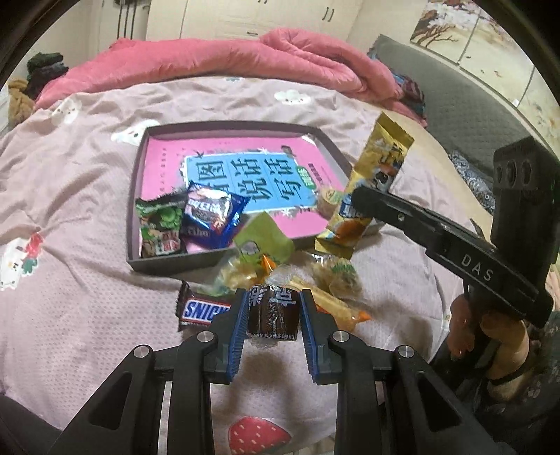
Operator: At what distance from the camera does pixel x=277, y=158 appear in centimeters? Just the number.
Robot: 31.7
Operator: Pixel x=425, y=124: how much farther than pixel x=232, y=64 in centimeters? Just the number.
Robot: 57.1
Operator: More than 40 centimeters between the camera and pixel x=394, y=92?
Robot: Yep
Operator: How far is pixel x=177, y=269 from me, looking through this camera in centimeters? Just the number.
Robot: 17.7
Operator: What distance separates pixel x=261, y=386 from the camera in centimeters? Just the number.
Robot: 15.1
